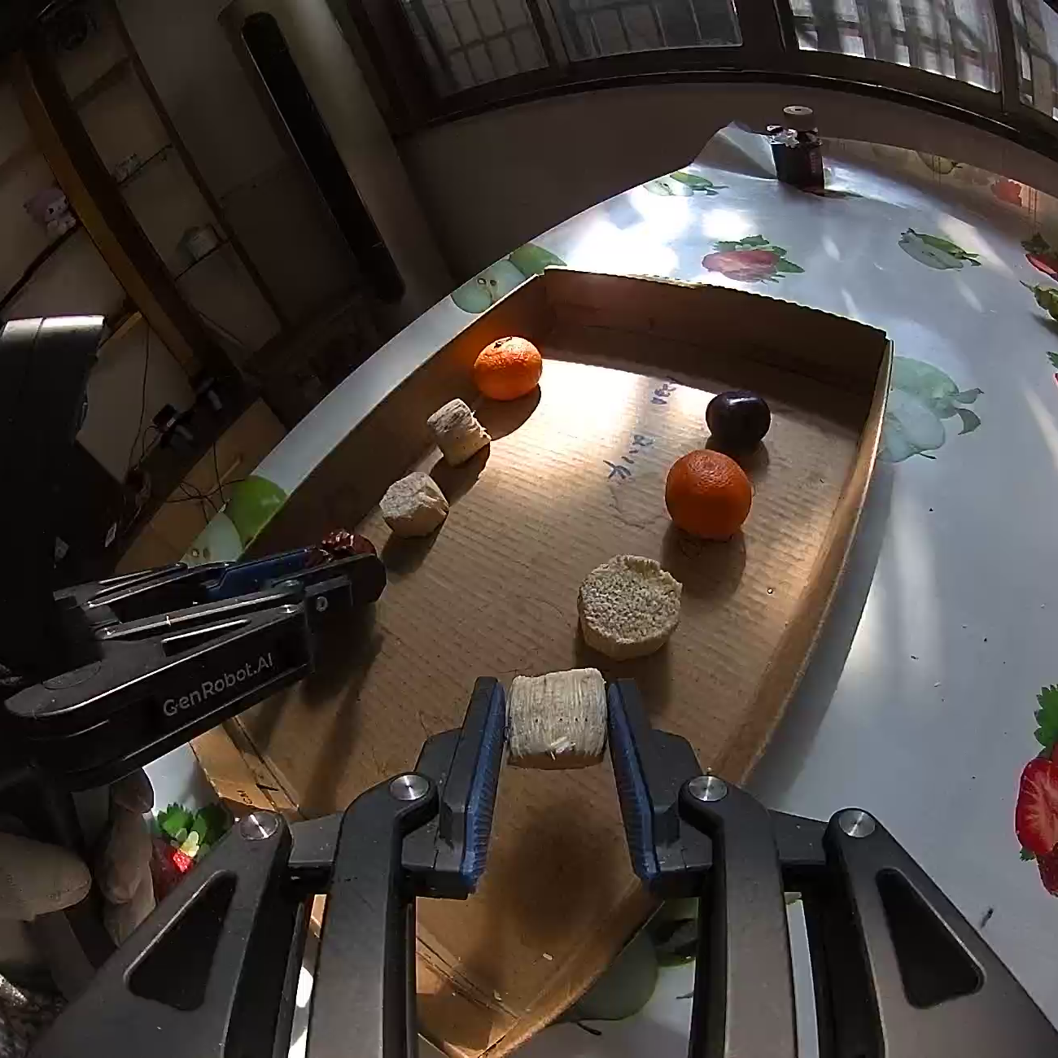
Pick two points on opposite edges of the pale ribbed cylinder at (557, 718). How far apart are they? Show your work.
True size ≈ 2.4 cm
Edges: (557, 671), (557, 770)
Apparent size = 770 − 671 = 99 px
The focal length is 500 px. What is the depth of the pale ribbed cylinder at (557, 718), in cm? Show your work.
Distance from the camera = focal length × true size ÷ apparent size = 500 × 2.4 ÷ 99 = 12.1 cm
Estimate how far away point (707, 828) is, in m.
0.070
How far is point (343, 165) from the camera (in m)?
1.158
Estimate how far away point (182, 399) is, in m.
1.444
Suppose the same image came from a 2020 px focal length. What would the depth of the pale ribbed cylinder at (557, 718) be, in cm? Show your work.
Distance from the camera = focal length × true size ÷ apparent size = 2020 × 2.4 ÷ 99 = 49.0 cm
